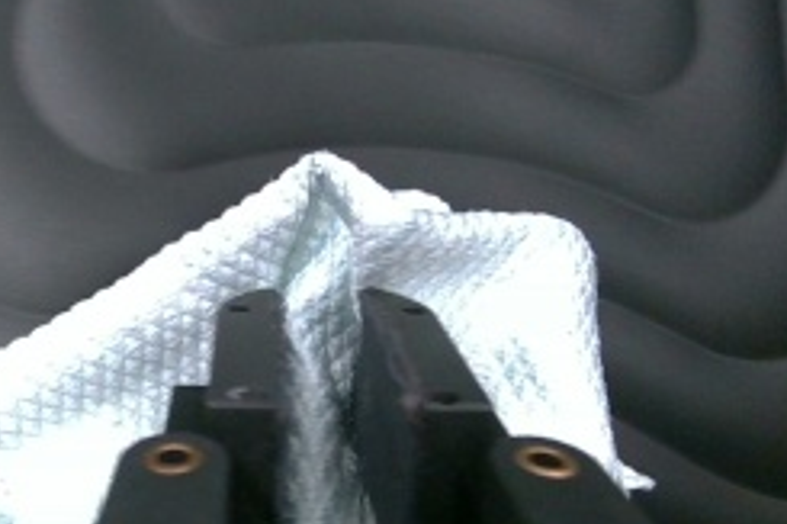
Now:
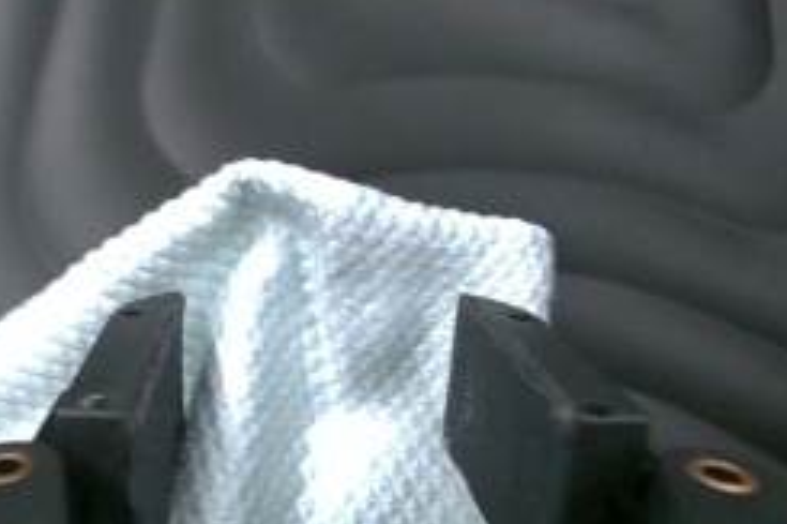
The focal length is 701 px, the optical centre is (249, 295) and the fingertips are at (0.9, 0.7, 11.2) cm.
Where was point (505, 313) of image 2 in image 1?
[401, 306]
